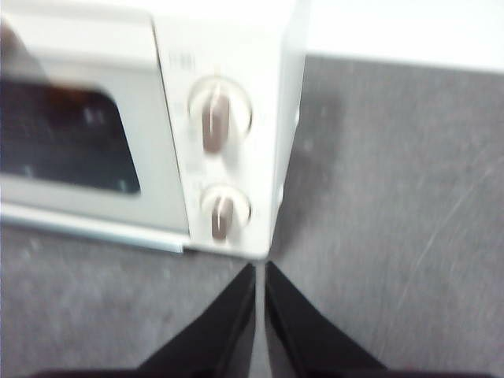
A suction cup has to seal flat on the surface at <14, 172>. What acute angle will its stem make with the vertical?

88 deg

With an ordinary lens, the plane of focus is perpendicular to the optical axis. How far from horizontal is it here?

47 deg

